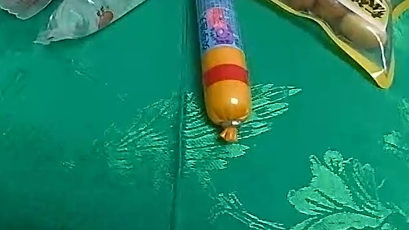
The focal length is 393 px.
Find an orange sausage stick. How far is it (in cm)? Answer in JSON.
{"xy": [221, 42], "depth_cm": 14.0}
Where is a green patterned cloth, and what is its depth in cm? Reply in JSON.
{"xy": [84, 192], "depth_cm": 12.3}
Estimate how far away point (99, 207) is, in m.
0.120
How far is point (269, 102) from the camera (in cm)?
14.3
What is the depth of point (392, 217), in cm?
11.6
